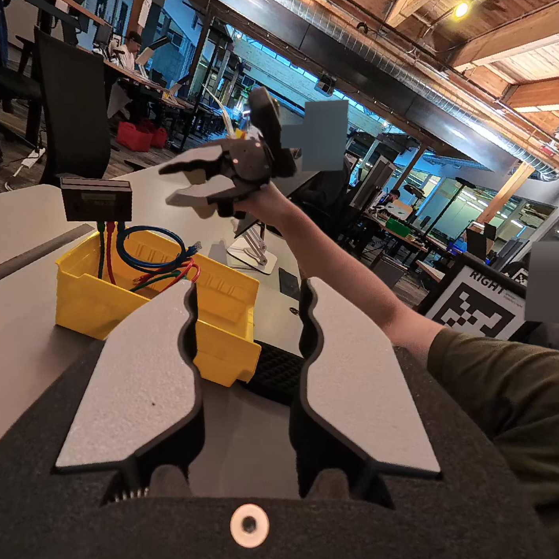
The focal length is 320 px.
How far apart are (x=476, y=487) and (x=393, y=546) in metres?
0.02

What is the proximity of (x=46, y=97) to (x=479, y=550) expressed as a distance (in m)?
1.46

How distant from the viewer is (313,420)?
69 millimetres

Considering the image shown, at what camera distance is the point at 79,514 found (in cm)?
4.8

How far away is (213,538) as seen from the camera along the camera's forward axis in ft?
0.14

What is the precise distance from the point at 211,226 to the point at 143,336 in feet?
3.80

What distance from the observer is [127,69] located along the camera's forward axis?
3853 millimetres

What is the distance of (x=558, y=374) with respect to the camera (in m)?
0.36

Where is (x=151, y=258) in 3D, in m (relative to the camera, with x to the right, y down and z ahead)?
(-0.243, -0.038, 0.580)

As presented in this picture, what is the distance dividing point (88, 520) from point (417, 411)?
0.224ft

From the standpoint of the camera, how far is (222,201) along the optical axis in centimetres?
43.6

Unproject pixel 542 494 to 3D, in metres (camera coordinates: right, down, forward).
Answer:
(0.265, 0.221, 0.332)

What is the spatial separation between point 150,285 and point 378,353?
0.57 meters

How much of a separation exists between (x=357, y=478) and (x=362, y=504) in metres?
0.01

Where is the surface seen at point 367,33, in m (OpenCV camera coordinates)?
(1.294, -3.740, 5.322)

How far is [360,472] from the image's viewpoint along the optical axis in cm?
6.2

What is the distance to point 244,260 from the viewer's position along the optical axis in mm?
1055

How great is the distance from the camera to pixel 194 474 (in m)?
0.33
